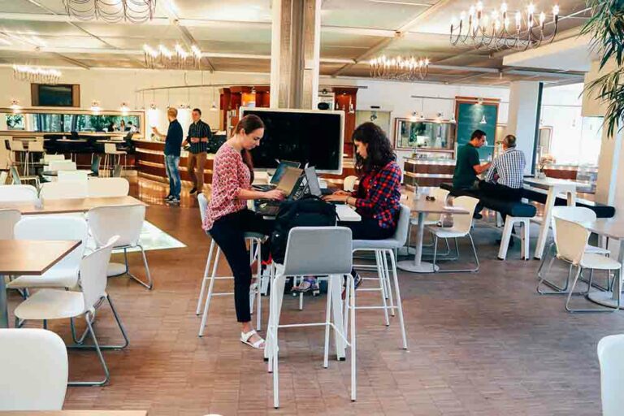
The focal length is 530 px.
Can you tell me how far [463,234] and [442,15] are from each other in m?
3.32

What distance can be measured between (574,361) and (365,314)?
167 centimetres

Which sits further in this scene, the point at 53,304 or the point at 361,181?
the point at 361,181

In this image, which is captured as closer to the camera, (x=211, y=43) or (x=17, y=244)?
(x=17, y=244)

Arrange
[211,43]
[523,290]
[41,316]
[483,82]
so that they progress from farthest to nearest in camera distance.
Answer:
[483,82], [211,43], [523,290], [41,316]

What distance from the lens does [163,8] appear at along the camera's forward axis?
765 centimetres

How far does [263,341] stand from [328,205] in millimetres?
1196

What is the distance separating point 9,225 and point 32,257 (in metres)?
1.49

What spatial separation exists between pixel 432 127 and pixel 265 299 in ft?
41.5

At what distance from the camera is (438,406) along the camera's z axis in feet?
10.3

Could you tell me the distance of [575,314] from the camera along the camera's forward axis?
4.90 meters

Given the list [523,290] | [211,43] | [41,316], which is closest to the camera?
[41,316]

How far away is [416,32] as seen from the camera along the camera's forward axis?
877cm

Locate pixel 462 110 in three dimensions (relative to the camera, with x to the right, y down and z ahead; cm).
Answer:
(467, -303, 1658)

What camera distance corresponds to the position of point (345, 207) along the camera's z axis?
395cm

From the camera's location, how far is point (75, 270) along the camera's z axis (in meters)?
3.90

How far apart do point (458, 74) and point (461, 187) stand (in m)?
6.18

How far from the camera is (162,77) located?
16.8 metres

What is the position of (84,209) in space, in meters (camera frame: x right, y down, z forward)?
(-2.02, 0.01, 4.76)

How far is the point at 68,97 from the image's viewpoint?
16688 millimetres

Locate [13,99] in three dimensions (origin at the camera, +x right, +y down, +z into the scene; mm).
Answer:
(-9247, -3359, 16562)

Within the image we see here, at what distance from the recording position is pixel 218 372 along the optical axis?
3.46 metres

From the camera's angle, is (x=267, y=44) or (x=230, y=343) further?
(x=267, y=44)
